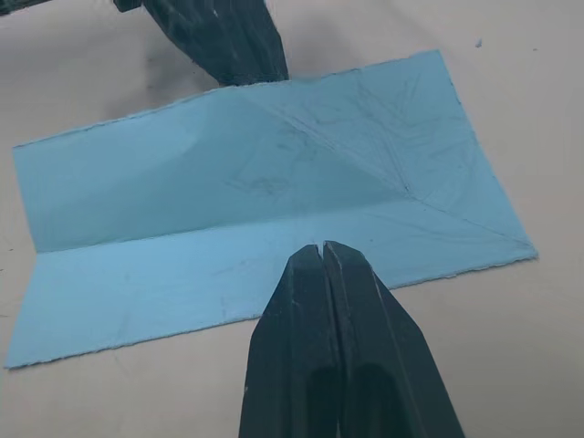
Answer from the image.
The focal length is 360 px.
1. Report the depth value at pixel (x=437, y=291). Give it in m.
About 0.100 m
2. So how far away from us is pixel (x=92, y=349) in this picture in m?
About 0.100 m
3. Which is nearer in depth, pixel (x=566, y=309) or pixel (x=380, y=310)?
Pixel (x=380, y=310)
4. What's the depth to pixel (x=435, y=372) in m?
About 0.060 m
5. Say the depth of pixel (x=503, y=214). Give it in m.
About 0.105 m
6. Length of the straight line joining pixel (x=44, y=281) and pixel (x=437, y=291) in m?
About 0.121 m
